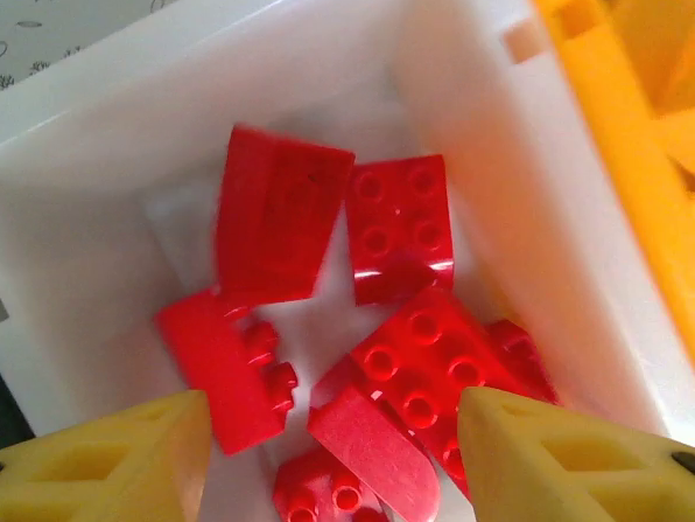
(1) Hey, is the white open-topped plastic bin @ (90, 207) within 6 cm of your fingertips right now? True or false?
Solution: False.
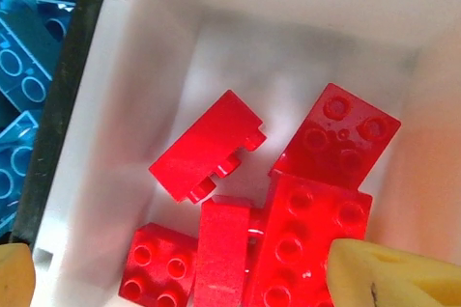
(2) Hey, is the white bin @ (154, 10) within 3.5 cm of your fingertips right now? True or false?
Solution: False.
